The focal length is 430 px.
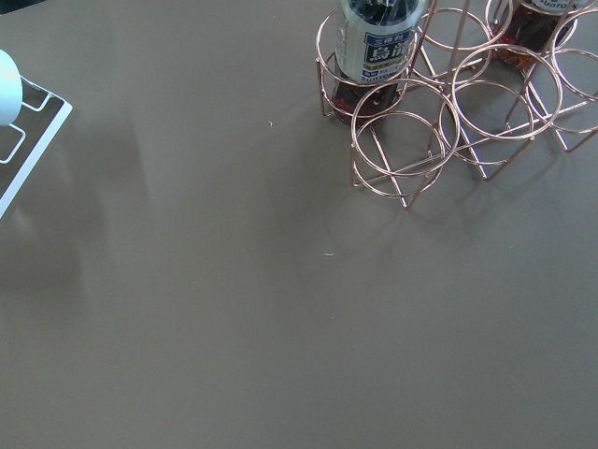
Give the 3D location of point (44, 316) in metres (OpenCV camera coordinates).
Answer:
(-0.279, 0.098, 0.474)

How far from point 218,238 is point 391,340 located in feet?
0.69

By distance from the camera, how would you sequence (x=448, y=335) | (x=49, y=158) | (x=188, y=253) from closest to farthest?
(x=448, y=335), (x=188, y=253), (x=49, y=158)

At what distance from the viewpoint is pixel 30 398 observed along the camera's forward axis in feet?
1.50

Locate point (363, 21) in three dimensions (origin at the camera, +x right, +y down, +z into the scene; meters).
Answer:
(0.046, -0.146, 0.310)

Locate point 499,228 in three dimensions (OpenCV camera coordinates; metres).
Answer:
(0.204, 0.002, 0.444)

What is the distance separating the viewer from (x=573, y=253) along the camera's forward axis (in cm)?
43.1

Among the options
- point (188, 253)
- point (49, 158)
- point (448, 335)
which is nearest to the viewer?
point (448, 335)

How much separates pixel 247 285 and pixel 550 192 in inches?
12.94

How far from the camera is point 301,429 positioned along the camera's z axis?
1.386 feet

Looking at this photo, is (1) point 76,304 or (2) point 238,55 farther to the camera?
(2) point 238,55

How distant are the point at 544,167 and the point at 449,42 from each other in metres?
0.18

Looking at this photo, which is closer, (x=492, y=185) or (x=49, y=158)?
(x=492, y=185)

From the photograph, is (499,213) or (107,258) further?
(107,258)

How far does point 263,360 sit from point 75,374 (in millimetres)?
201

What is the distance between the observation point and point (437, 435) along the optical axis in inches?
16.10

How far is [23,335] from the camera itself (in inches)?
18.56

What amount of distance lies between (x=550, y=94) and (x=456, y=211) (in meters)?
0.17

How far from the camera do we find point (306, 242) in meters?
0.46

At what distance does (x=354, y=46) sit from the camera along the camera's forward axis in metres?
0.33

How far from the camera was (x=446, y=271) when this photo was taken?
440 mm

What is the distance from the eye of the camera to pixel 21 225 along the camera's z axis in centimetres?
50.0

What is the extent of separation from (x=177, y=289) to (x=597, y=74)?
1.670 ft
